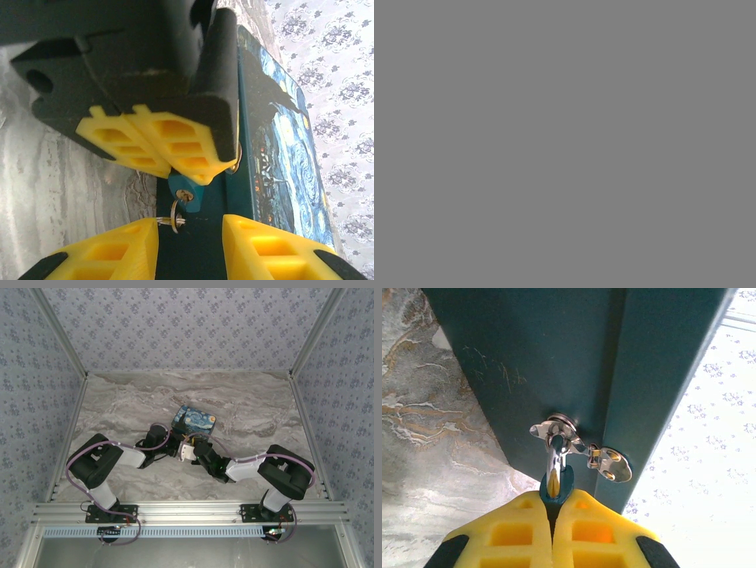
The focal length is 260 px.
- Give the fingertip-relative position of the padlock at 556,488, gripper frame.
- 0.2cm to the right / 1.2cm up / 0.3cm back
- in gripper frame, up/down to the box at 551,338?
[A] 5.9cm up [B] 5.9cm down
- A
